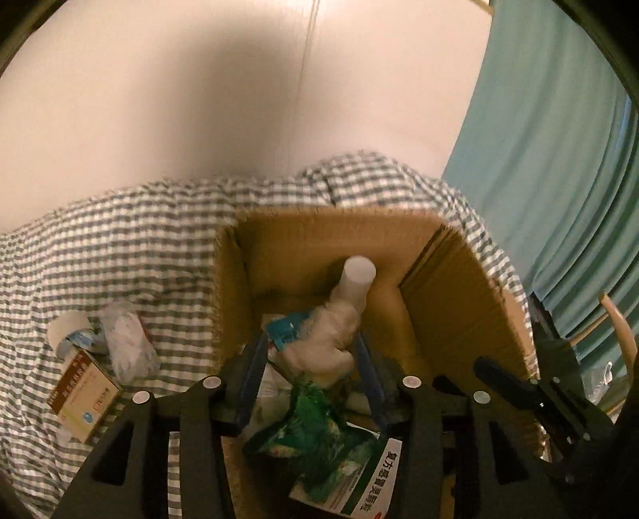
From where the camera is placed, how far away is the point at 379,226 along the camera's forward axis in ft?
0.77

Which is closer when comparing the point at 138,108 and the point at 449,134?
the point at 138,108

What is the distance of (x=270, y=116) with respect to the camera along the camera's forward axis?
0.32 m

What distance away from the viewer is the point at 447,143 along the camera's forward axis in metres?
0.35

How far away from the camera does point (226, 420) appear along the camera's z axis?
6.1 cm

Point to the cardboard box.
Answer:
(459, 296)

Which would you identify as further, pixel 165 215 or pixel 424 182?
pixel 424 182

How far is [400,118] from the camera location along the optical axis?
0.33 m

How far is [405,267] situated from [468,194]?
30.7 centimetres

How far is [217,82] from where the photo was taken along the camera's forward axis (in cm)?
25.3

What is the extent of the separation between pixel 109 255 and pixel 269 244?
9.80 inches

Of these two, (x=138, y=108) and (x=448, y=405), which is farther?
(x=138, y=108)

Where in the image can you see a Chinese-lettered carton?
[376,483]

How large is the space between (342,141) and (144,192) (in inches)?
12.76

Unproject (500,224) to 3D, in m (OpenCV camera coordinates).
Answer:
(0.423, -0.104, 0.431)

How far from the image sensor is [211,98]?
0.27m

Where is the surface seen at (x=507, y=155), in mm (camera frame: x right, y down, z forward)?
(384, -227, 332)

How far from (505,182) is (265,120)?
0.48 meters

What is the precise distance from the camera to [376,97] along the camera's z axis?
0.31 metres
